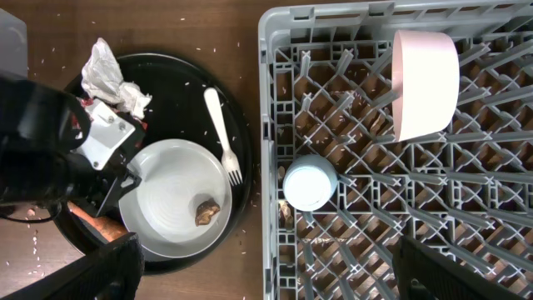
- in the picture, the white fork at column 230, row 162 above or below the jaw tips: above
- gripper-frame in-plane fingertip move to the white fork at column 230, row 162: 5 cm left and 12 cm down
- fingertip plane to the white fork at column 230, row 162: 30 cm
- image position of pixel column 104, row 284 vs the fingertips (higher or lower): lower
